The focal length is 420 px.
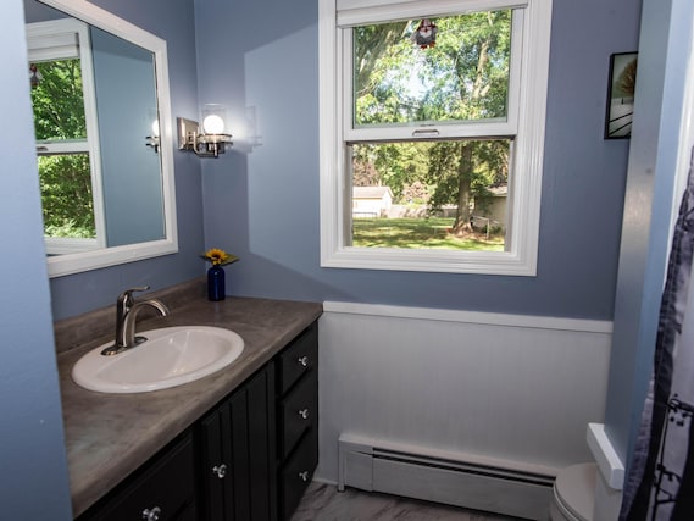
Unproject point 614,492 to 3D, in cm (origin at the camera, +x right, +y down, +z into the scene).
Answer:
(59, 51, 95)

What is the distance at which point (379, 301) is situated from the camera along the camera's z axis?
1.97 m

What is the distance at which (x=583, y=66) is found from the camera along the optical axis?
1.64 meters

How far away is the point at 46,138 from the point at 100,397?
2.82 feet

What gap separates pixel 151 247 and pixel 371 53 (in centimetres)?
129

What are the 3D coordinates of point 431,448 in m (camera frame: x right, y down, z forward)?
(0.39, 0.88, 1.98)

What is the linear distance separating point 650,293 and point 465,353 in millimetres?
1137

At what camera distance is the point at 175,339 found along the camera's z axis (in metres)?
1.50

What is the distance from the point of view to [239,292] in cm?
212

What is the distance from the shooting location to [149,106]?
1693 mm

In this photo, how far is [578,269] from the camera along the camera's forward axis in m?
1.75

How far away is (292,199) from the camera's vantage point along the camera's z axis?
1.99 metres

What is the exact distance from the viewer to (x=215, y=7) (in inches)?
76.6

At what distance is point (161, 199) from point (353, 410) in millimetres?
1328

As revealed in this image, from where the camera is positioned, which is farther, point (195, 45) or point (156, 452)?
point (195, 45)

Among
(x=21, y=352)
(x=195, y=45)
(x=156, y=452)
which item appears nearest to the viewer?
(x=21, y=352)

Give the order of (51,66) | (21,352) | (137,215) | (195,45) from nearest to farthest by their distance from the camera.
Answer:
(21,352)
(51,66)
(137,215)
(195,45)

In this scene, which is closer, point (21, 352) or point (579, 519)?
point (21, 352)

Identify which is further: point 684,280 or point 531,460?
point 531,460

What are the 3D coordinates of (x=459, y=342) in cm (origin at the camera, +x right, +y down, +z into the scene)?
(50, 37, 191)

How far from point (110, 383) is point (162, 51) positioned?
139cm

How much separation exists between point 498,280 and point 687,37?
1.19 meters

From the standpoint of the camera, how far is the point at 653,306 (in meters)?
0.83
